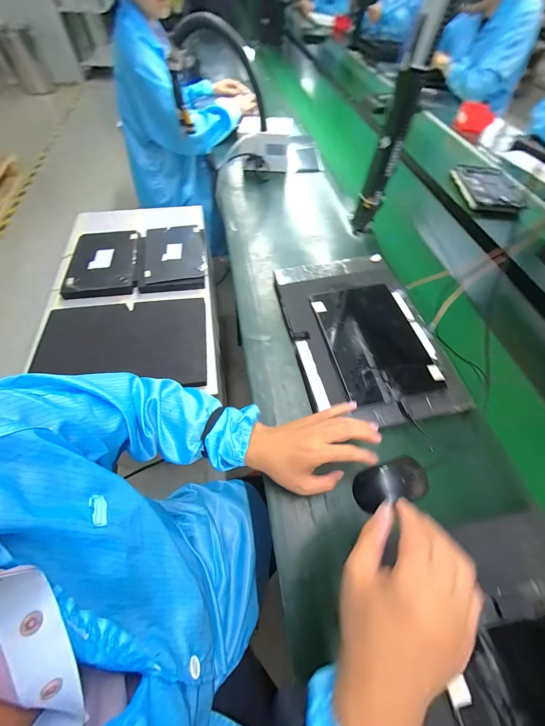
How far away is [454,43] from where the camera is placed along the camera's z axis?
1.314m

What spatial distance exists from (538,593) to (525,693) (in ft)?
0.690

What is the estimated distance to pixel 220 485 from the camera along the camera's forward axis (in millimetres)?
578

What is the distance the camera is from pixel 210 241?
123.5 cm

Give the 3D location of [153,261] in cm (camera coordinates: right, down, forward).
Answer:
(-34.0, -28.9, 74.0)

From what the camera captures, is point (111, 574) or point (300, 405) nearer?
point (111, 574)

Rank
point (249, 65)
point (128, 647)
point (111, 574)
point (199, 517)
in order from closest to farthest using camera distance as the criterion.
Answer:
point (128, 647)
point (111, 574)
point (199, 517)
point (249, 65)

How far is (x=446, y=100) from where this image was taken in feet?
4.401

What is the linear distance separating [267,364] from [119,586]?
36.1cm

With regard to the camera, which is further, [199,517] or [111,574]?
[199,517]

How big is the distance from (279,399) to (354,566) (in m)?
0.268

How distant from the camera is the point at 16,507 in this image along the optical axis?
0.188 m

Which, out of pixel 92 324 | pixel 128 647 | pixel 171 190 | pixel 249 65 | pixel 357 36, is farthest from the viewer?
pixel 357 36

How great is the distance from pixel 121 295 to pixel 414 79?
0.781 m

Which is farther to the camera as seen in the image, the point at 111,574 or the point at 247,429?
the point at 247,429

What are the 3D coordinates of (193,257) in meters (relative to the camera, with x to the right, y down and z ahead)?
(-0.235, -0.314, 0.777)

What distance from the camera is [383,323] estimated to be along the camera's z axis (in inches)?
21.21

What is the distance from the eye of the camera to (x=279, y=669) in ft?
1.634

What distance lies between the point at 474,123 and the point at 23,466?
1870mm

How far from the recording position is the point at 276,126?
0.836 m

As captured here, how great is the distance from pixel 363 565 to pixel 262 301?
479mm

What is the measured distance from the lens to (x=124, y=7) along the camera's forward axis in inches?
29.31

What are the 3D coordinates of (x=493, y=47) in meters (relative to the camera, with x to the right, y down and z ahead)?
(1.060, -1.510, 1.246)
